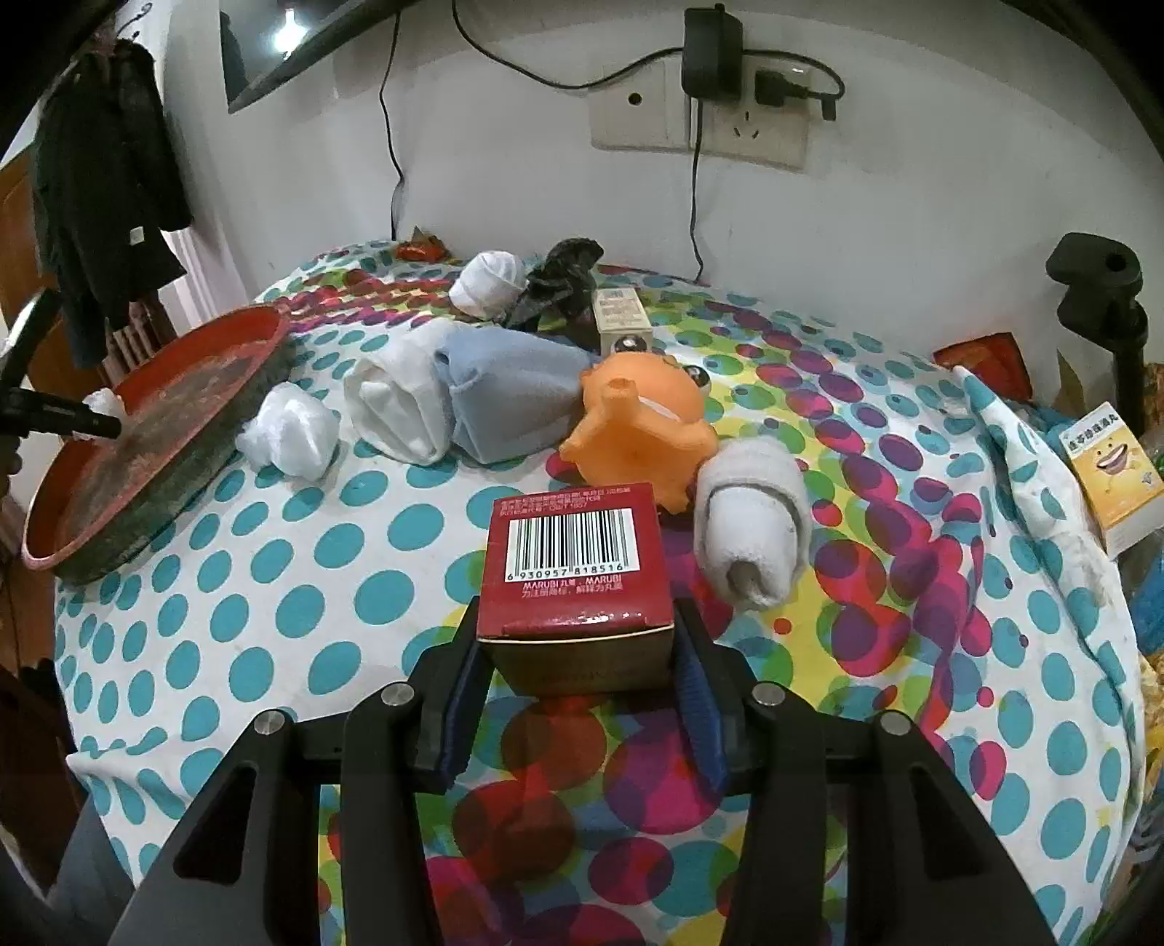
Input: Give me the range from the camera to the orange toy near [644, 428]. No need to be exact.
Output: Along the camera's viewing axis, the orange toy near [644, 428] is 14 centimeters out.
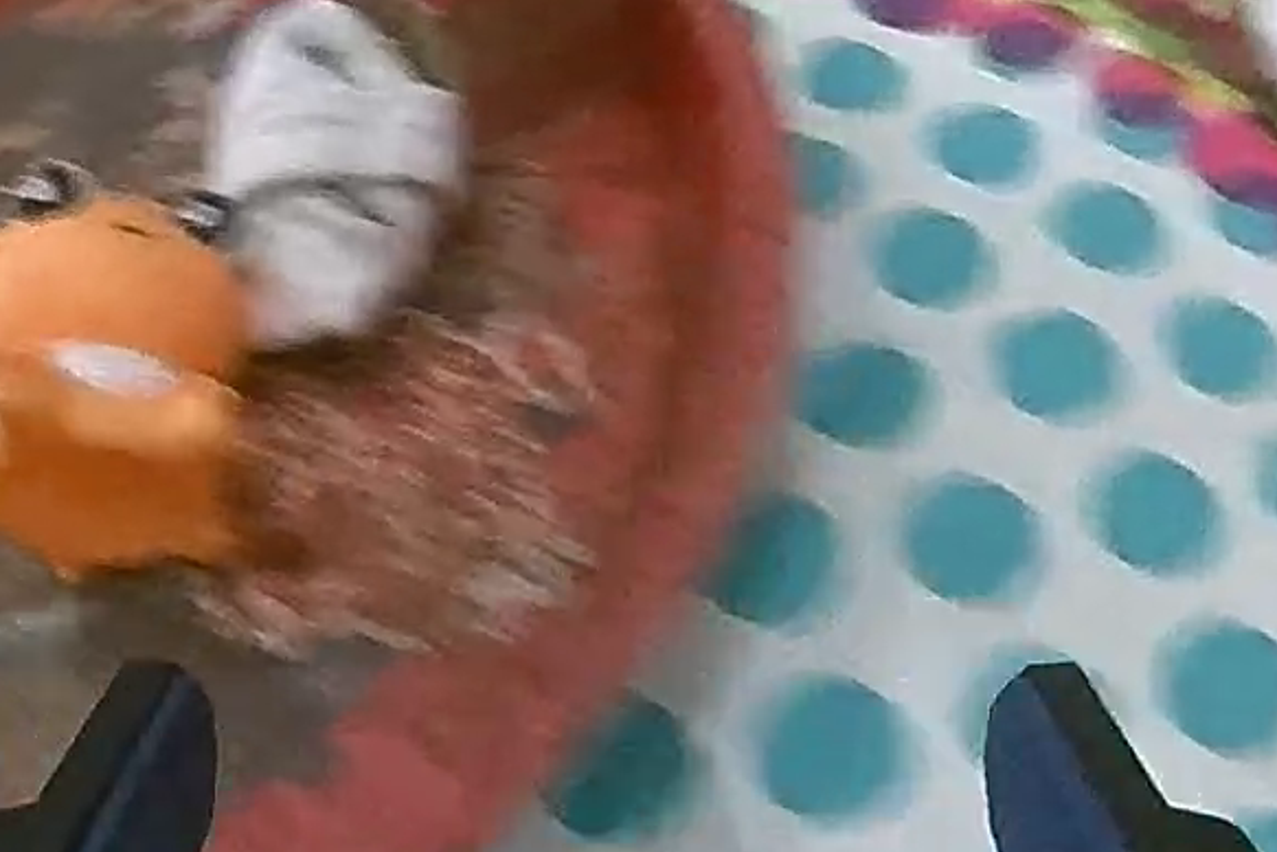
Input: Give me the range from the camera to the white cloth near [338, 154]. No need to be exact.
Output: Along the camera's viewing axis, the white cloth near [338, 154] is 24 centimeters out.
